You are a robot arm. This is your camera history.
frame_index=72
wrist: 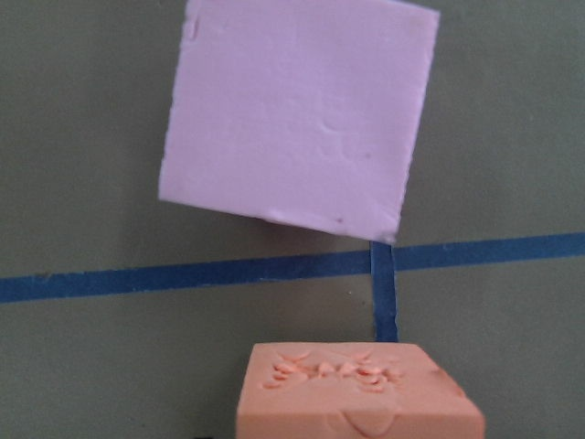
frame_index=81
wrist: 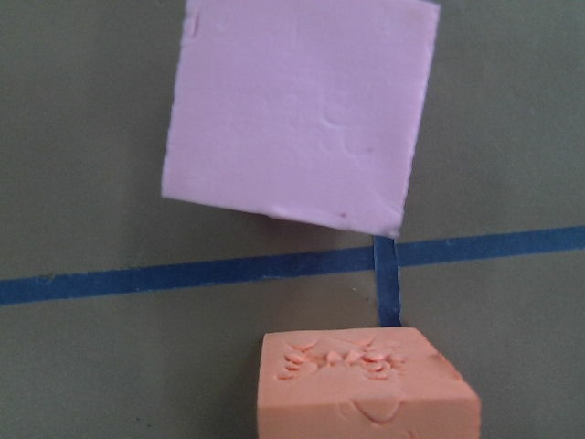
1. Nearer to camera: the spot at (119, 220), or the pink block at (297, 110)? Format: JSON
{"estimate": "pink block at (297, 110)"}
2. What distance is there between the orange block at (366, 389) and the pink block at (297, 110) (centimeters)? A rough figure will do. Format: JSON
{"estimate_cm": 8}
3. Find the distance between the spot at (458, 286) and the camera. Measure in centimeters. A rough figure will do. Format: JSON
{"estimate_cm": 17}
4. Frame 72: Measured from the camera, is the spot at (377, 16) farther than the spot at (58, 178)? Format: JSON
{"estimate": false}
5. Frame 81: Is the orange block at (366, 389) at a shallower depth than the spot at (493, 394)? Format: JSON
{"estimate": true}
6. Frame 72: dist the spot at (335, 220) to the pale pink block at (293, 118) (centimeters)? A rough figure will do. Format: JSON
{"estimate_cm": 3}
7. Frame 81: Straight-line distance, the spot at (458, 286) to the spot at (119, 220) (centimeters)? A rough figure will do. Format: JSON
{"estimate_cm": 14}
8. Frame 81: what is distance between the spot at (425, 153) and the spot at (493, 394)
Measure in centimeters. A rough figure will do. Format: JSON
{"estimate_cm": 11}
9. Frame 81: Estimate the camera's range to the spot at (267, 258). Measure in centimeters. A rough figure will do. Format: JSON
{"estimate_cm": 17}
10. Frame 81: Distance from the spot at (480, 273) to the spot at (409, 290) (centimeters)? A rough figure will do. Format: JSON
{"estimate_cm": 3}
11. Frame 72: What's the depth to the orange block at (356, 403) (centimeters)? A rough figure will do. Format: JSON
{"estimate_cm": 11}
